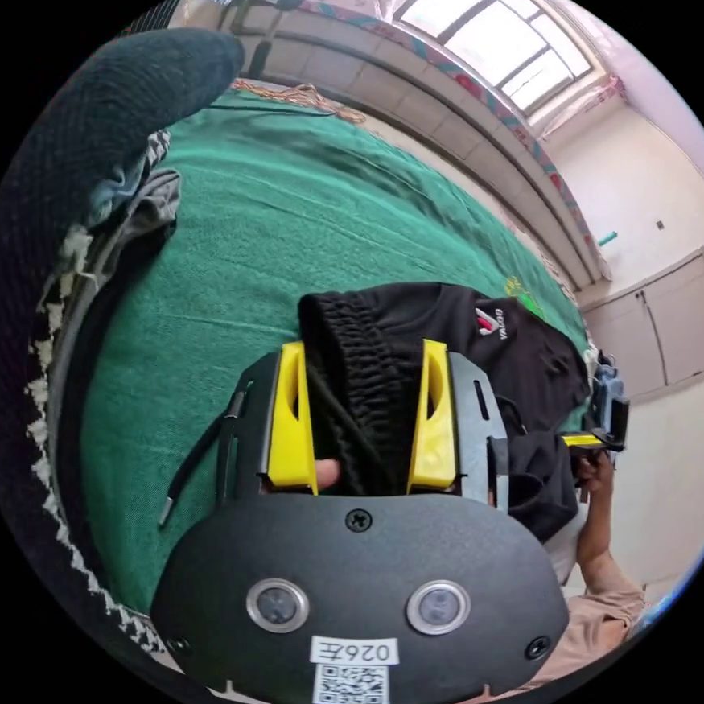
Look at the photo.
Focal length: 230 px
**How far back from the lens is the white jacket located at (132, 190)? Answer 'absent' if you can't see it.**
absent

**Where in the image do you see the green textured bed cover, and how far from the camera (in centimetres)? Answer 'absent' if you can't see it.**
(242, 220), 23.6 centimetres

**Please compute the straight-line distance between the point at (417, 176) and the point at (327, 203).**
29.5 centimetres.

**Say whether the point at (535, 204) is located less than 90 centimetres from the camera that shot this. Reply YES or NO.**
NO.

